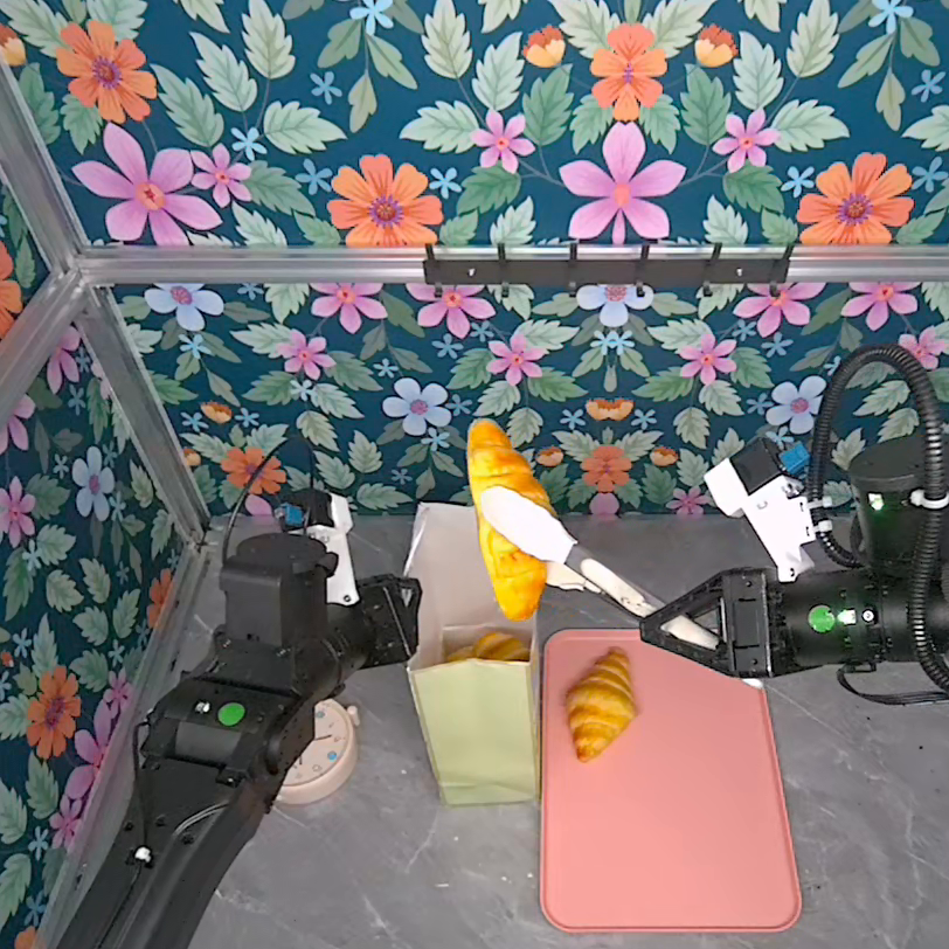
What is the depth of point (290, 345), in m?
1.05
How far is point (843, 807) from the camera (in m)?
0.96
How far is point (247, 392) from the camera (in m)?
1.10
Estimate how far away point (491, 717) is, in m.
0.82
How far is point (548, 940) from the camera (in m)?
0.87
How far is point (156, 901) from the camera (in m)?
0.45
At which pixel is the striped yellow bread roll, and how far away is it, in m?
(493, 645), 0.949 m
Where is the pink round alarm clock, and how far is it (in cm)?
(320, 773), 95.1 cm
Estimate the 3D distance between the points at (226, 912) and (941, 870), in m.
0.76
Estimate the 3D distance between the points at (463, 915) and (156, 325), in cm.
77.9
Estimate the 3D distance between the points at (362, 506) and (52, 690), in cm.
47.2
